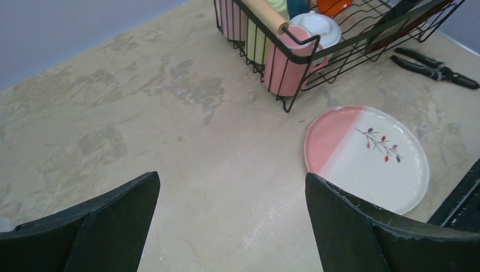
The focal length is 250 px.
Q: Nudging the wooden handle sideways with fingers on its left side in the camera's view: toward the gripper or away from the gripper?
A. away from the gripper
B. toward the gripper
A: A
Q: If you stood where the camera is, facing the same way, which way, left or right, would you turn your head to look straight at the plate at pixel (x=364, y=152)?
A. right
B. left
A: A
